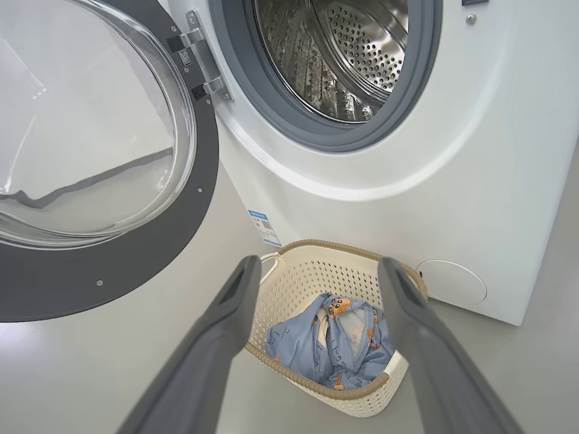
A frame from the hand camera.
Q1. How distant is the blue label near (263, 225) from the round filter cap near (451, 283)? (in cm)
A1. About 44.1 centimetres, straight-line.

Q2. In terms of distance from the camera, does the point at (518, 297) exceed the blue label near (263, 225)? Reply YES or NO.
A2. NO

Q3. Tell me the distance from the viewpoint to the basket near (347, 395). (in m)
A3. Approximately 0.325 metres.

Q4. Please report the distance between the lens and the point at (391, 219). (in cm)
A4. Close to 44.2 centimetres.

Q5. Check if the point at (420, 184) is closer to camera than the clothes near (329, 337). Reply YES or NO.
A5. YES

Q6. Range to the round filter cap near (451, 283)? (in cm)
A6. It's 44.4 centimetres away.

